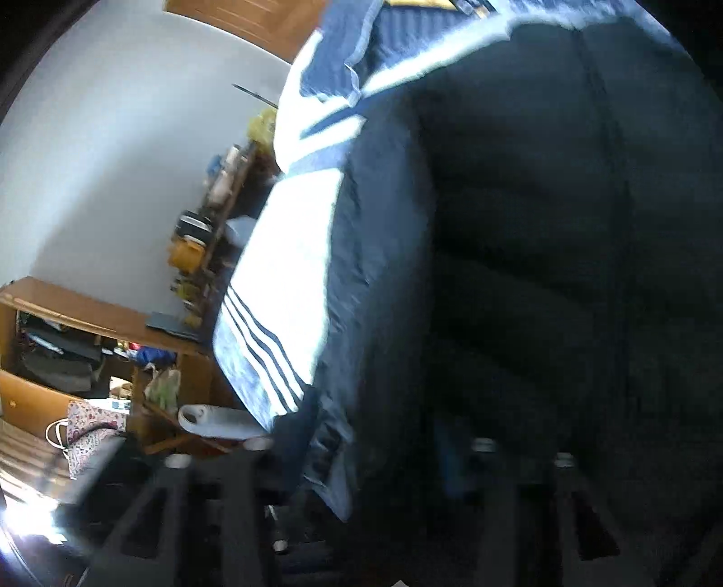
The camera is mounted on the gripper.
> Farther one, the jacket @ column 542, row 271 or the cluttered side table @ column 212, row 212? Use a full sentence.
Comparing the cluttered side table @ column 212, row 212 and the jacket @ column 542, row 271, the more distant object is the cluttered side table.
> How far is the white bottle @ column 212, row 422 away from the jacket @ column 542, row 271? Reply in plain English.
Straight-line distance, the white bottle @ column 212, row 422 to the jacket @ column 542, row 271: 110.8 cm.
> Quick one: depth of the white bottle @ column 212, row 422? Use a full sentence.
The white bottle @ column 212, row 422 sits 89.5 cm from the camera.
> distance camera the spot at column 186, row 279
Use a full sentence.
Measured from the camera, the spot at column 186, row 279 is 151.0 cm away.
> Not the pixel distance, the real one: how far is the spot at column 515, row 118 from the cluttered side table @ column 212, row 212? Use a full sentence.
A straight line from the spot at column 515, row 118 to the cluttered side table @ column 212, row 212 would be 166.8 cm long.
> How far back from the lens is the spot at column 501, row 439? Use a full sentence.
From the viewpoint of this photo, the spot at column 501, row 439 is 13.6 cm away.
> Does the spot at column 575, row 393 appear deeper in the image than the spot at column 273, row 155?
No.
